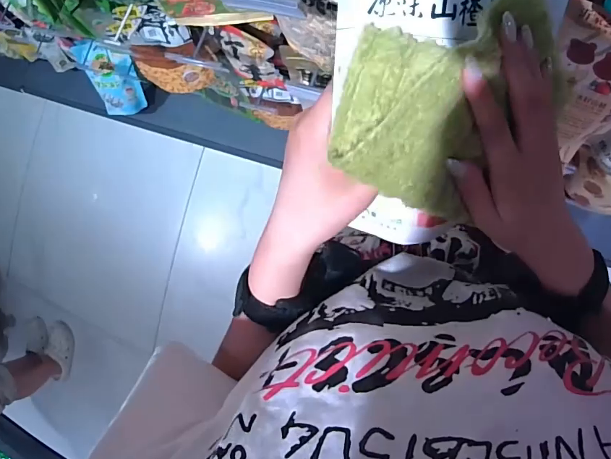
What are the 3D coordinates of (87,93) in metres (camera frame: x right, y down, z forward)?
(-0.711, -0.411, 1.264)

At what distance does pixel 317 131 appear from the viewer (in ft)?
0.807

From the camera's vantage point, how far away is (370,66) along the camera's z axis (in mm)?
216

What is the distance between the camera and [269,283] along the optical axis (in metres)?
0.308

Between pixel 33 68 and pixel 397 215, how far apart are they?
1617 millimetres

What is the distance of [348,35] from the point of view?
8.22 inches

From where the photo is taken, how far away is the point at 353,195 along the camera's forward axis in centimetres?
25.4

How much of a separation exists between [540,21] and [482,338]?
192 millimetres

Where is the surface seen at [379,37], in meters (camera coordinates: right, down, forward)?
(0.036, -0.093, 0.201)

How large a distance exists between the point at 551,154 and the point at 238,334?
26.5cm

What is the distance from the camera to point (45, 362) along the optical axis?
4.564 ft

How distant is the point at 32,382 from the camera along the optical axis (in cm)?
134.5

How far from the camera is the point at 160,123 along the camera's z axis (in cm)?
129.5

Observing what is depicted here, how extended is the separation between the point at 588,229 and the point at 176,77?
108.0 centimetres

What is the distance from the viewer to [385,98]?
222mm

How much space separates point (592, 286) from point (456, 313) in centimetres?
12.2

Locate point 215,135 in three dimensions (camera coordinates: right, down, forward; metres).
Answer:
(-0.276, -0.277, 1.308)
